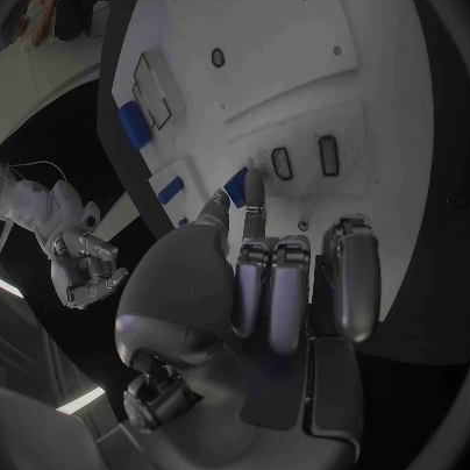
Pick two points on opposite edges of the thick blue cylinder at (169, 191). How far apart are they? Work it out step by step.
Actual size: about 3.8 cm
Edge pixels: (159, 201), (181, 180)
Size in pixels = sqrt((181 - 159)^2 + (201 - 180)^2) = 30 px
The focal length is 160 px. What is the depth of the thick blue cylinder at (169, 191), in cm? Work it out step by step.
Depth = focal length * actual size / size in pixels = 160 * 3.8 / 30 = 20.3 cm
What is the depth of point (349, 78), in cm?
6.4
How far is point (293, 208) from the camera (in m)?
0.148
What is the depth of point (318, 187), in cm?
11.2
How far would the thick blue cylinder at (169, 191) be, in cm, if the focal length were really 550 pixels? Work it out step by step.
Depth = focal length * actual size / size in pixels = 550 * 3.8 / 30 = 69.7 cm
